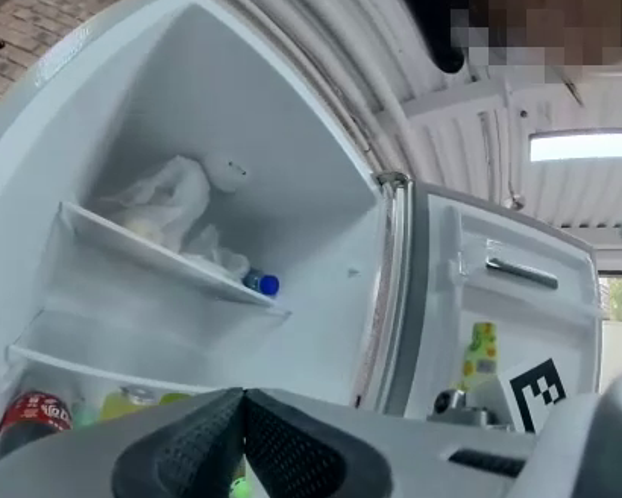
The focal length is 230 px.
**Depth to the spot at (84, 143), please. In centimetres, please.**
15.4

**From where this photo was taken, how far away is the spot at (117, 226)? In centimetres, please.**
20.7

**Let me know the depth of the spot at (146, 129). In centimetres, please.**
31.2

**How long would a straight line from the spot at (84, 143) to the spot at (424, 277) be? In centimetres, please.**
46.6

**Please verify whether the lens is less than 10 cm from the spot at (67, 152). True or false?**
False

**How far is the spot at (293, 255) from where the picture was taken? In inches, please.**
19.9

